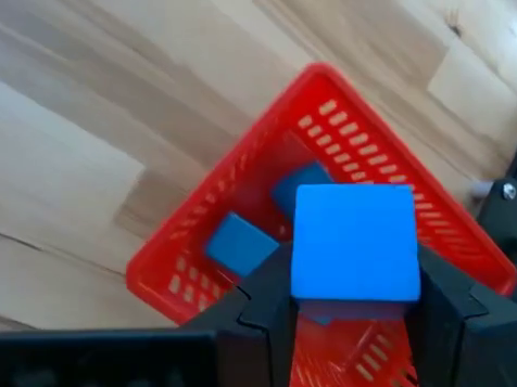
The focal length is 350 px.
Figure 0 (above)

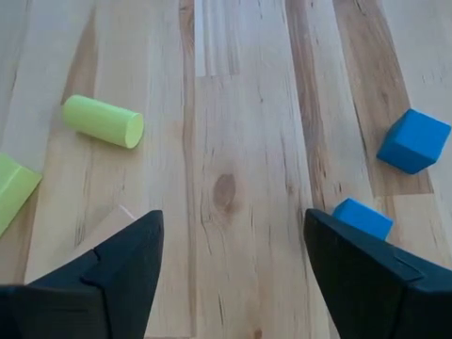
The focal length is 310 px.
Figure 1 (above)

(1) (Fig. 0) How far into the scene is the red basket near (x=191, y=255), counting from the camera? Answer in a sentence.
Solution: The camera is 179mm from the red basket near (x=191, y=255).
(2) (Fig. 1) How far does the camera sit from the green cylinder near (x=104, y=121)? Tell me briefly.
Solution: Close to 240mm.
